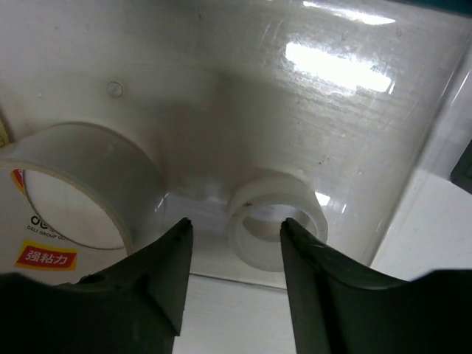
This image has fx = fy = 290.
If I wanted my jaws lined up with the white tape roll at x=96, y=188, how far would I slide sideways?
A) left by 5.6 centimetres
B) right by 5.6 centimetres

A

